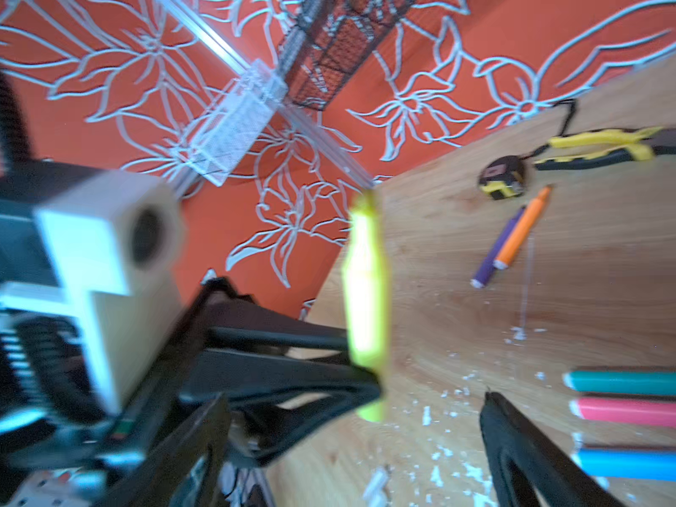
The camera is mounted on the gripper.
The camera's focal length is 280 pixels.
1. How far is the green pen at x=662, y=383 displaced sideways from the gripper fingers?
right 21.8 centimeters
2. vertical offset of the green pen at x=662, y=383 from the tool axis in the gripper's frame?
down 8.4 centimeters
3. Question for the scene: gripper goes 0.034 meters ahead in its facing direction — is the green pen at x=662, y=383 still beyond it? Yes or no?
yes
